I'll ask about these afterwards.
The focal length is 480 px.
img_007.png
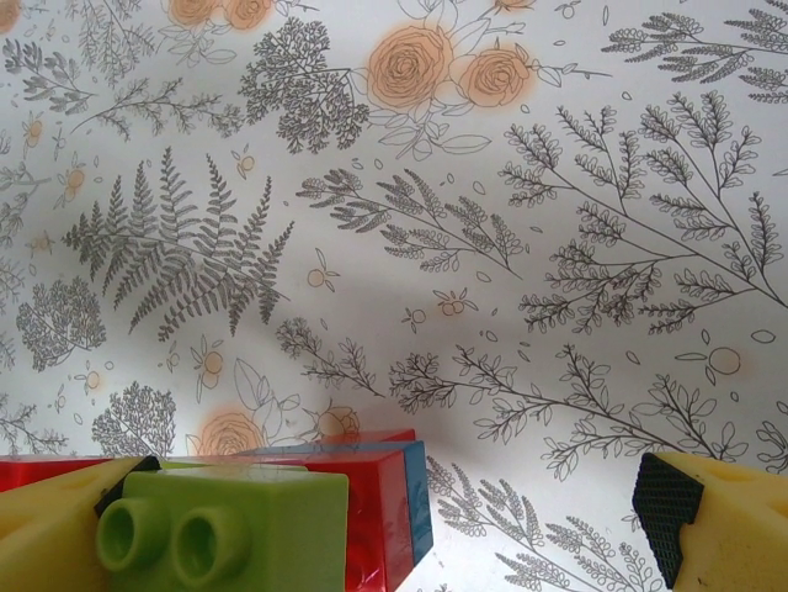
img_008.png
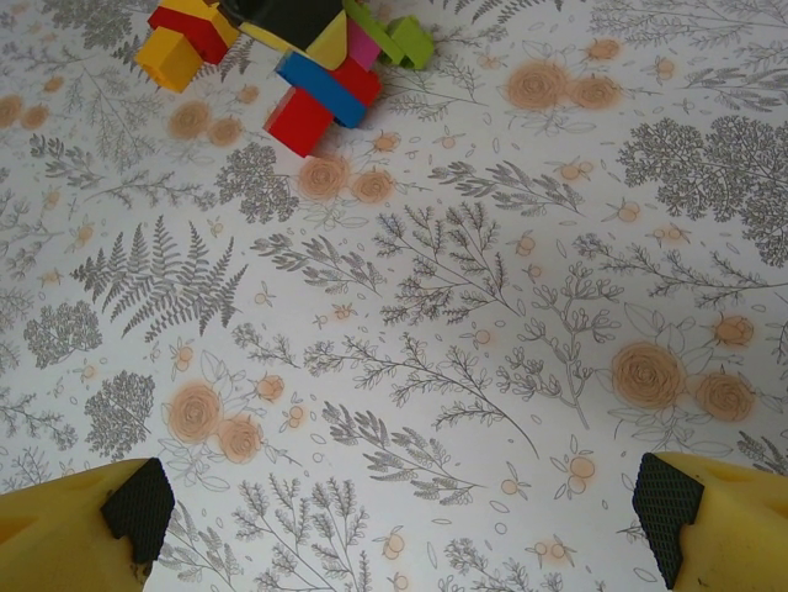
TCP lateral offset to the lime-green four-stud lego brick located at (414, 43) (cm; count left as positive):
-1.4
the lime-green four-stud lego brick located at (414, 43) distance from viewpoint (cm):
35.8
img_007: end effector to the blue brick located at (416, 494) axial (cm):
4.6
